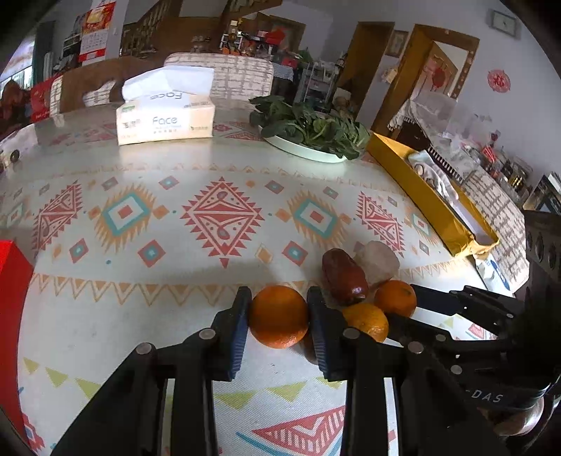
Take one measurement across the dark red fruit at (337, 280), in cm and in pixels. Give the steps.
True size ≈ 2.8 cm
Endpoints: (326, 289), (358, 265)
Size in pixels = √((358 − 326)² + (289 − 265)²) = 40 px
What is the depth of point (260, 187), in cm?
22.4
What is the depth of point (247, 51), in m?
1.872
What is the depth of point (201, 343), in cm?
7.1
